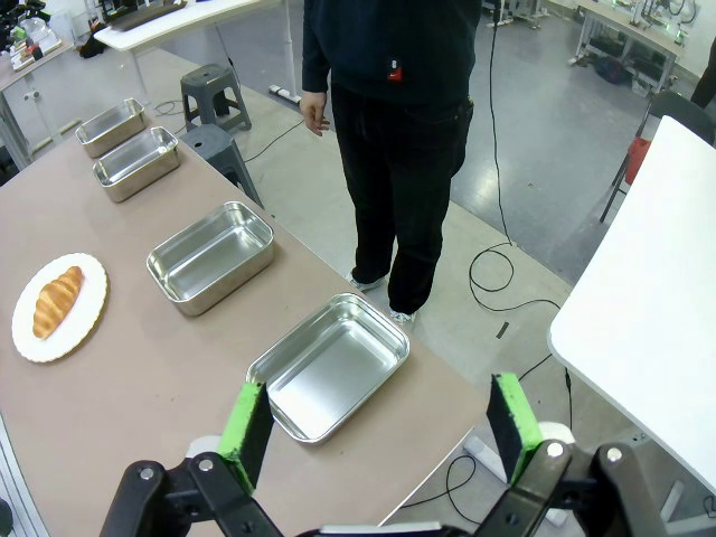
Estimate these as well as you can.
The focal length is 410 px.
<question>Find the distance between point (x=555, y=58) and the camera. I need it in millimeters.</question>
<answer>Somewhere near 3206 mm.</answer>
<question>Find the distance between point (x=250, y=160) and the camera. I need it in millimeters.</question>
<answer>Somewhere near 2212 mm.</answer>
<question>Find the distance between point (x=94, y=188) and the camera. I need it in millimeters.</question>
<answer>Somewhere near 760 mm.</answer>
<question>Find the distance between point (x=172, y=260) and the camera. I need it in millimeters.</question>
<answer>Somewhere near 604 mm.</answer>
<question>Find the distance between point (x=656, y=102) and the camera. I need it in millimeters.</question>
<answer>Somewhere near 1494 mm.</answer>
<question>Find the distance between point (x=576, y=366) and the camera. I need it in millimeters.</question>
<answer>Somewhere near 533 mm.</answer>
